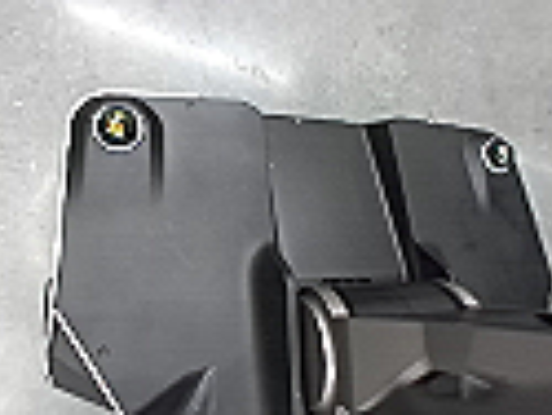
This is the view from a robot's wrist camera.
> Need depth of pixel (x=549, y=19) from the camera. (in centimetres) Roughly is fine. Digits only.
119
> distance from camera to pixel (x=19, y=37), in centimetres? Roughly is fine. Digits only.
73
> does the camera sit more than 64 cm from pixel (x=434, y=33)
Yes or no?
Yes
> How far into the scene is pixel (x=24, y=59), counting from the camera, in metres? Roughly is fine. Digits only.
0.73
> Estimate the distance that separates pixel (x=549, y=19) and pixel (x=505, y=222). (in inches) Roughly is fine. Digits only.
37
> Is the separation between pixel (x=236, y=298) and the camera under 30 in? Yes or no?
Yes
